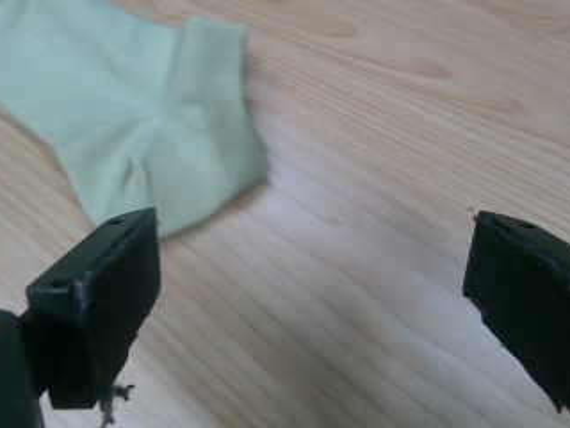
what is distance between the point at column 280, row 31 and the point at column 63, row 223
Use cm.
13.7
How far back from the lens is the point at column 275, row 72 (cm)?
18.5
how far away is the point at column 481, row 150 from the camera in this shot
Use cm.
16.7
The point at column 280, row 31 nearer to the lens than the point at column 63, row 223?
No.
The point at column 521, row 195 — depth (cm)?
15.9
